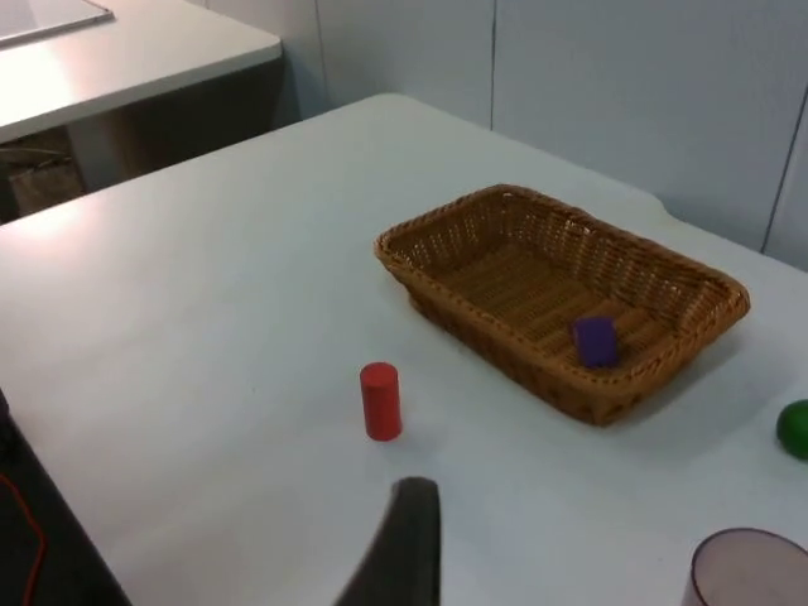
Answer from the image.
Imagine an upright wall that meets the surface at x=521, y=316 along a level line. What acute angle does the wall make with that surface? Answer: 89 deg
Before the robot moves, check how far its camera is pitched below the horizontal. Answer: 36 deg
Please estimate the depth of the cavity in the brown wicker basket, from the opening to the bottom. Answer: 5.7 cm
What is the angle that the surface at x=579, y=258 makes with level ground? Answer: 76 deg
